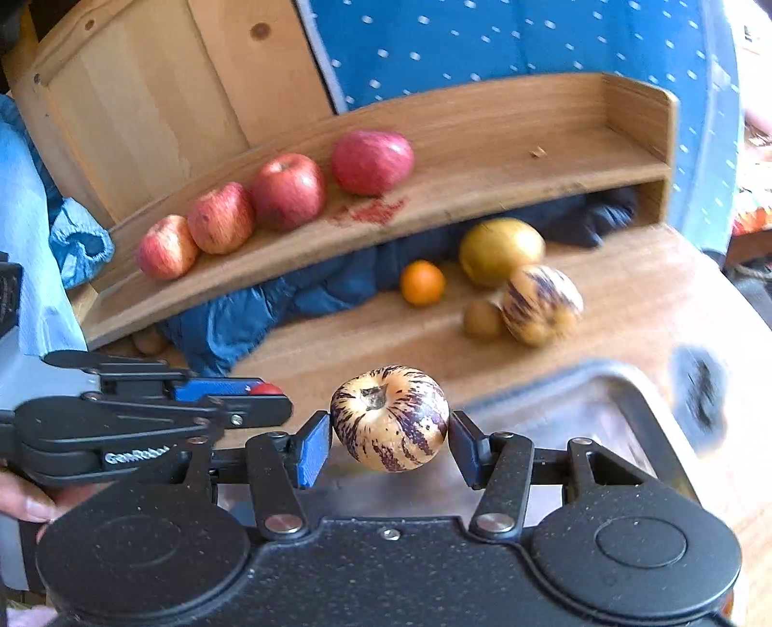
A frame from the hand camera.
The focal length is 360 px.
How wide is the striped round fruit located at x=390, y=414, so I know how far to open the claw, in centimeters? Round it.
4 cm wide.
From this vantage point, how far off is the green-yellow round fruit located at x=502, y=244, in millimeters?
It's 249 mm away.
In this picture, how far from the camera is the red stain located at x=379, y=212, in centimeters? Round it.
Somewhere near 28 cm.
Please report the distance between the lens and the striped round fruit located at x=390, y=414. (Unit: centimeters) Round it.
About 13 cm.
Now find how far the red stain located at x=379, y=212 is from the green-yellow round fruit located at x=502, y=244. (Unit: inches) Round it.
Roughly 4 in in a straight line.
